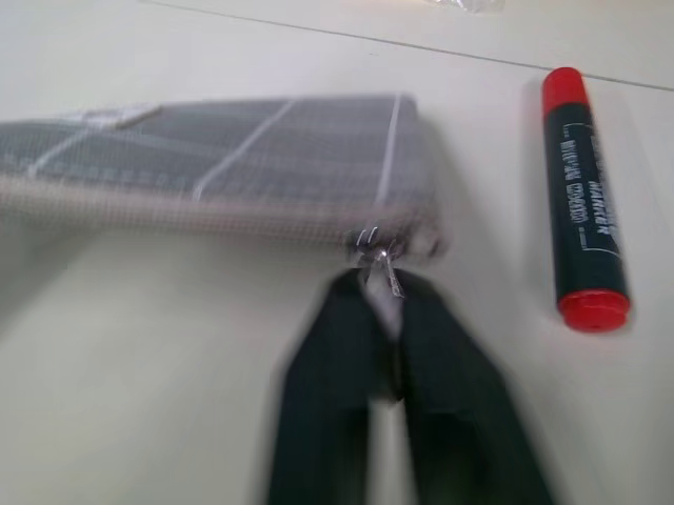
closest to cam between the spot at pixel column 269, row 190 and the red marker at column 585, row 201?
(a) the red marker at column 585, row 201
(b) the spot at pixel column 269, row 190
b

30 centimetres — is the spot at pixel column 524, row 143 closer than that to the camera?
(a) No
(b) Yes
b

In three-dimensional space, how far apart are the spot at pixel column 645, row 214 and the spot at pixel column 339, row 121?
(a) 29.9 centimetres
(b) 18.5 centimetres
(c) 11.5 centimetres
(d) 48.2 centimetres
c

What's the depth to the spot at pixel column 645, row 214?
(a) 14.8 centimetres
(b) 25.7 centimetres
a

